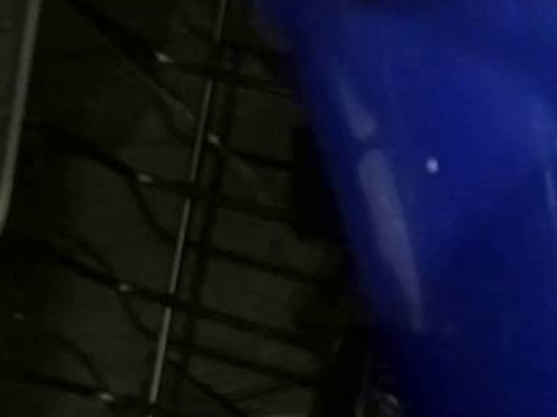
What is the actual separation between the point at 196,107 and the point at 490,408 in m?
0.141

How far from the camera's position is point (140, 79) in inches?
9.87

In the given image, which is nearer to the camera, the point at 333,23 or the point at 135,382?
the point at 333,23

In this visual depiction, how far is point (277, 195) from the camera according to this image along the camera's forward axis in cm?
23.6

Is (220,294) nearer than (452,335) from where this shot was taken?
No

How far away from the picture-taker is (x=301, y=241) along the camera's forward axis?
23.3 centimetres

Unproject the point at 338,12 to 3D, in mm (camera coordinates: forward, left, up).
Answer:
(112, -7, 23)

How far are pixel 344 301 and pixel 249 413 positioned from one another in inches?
1.56

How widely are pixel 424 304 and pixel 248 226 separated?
121 mm

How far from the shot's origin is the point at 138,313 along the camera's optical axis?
0.832 feet

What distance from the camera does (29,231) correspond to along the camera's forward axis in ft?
0.874

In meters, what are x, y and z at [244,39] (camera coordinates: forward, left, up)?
(0.236, 0.008, 0.041)

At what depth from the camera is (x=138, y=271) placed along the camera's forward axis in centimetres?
25.3

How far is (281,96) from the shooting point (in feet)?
0.766

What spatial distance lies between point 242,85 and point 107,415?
9.6 cm

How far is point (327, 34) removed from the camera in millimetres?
114

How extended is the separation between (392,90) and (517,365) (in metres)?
0.039

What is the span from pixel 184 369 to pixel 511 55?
0.164m

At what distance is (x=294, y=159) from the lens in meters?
0.233

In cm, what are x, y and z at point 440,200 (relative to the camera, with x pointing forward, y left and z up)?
(11.4, -2.0, 0.1)

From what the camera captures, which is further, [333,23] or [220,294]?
[220,294]
